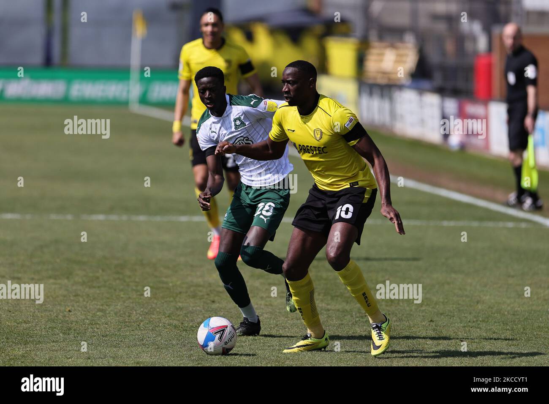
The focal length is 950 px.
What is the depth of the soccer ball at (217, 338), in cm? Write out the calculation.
Edges: (196, 335), (237, 335)
True size ≈ 30.3 cm
Size in the image = 237 - 196 = 41 px
Distance = focal length * true size / size in the image = 950 * 30.3 / 41 = 702.1 cm
